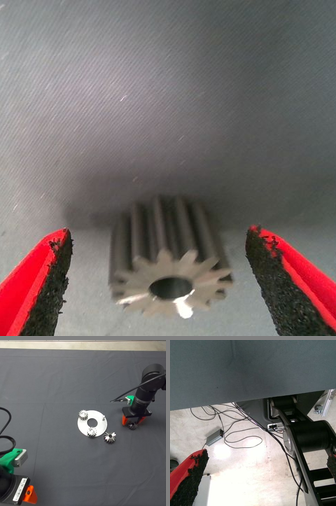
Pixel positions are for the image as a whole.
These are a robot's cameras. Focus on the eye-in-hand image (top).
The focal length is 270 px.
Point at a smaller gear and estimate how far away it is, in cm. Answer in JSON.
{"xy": [167, 259], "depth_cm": 8.1}
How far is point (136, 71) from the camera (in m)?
0.073
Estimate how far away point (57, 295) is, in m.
0.076
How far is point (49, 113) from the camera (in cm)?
7.9
